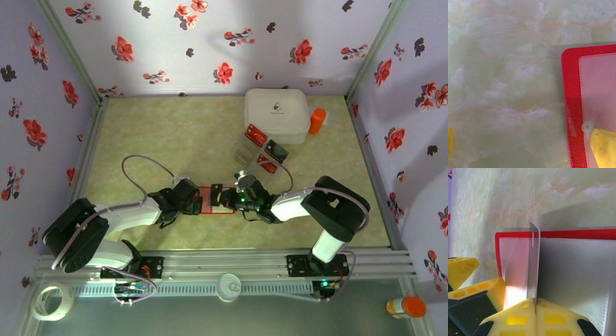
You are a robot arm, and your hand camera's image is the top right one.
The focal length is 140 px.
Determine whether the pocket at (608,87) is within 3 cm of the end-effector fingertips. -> nope
